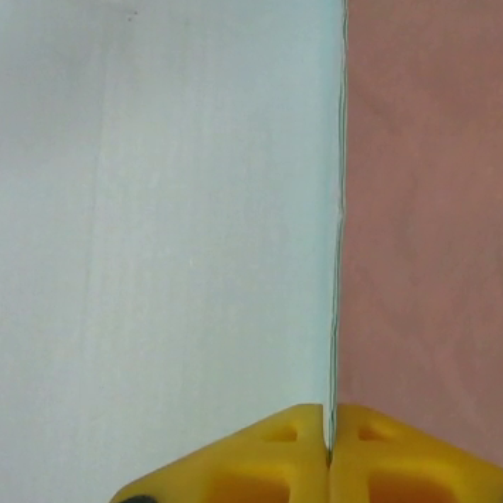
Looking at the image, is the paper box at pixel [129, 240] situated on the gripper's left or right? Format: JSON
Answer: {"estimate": "left"}
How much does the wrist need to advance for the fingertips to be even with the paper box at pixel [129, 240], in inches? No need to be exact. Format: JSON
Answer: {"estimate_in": 4}
